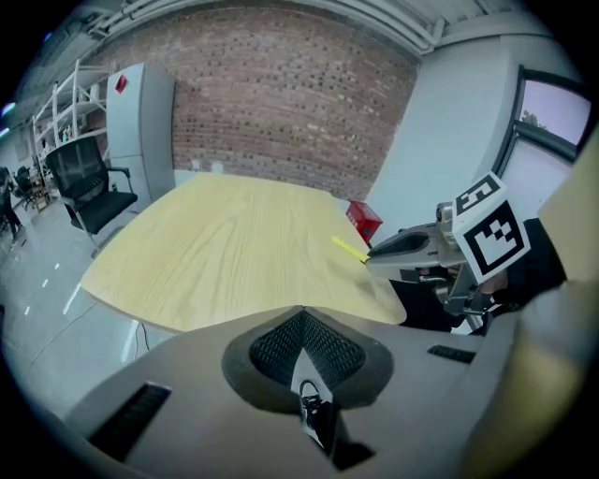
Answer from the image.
> Who is nearer to the camera, the surface at (266, 278) or the surface at (208, 134)? Tell me briefly.
Going with the surface at (266, 278).
> Tell me how far it is between the surface at (395, 149) and the surface at (208, 134). In centimetres, please. Tell me briefly.
Around 213.0 centimeters.
> Tell me the distance from the viewpoint to the surface at (217, 135). In centimetres, please. Tell me briefly.
Depth: 118.9 centimeters.
